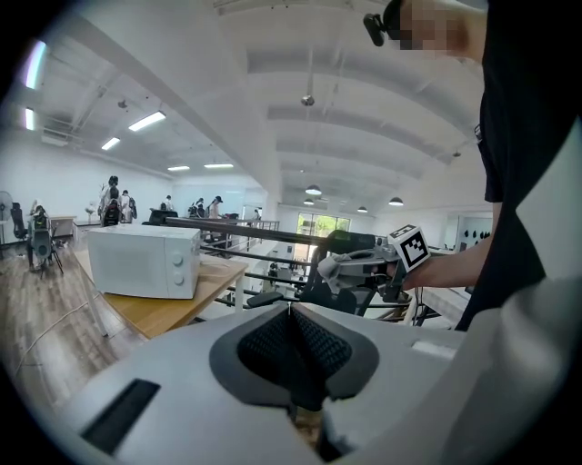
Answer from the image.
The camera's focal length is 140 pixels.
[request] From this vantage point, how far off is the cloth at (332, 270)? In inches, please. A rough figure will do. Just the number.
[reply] 11
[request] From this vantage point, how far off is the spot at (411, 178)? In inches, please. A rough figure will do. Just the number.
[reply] 171
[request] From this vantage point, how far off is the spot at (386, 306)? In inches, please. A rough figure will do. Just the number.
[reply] 45
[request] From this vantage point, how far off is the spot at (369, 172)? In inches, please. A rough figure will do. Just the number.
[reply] 188
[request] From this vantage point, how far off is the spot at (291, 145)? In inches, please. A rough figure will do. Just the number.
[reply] 165
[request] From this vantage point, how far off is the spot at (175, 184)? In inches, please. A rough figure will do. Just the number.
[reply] 210
